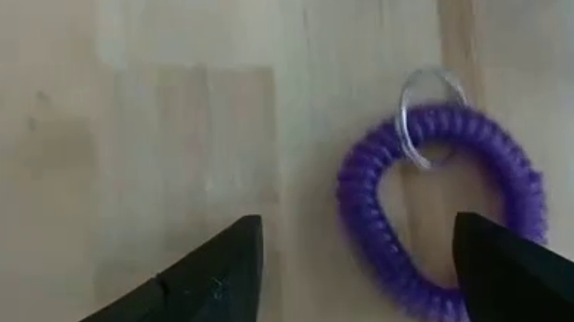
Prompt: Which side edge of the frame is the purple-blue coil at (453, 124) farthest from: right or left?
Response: left

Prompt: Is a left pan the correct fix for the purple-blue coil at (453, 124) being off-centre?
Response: no

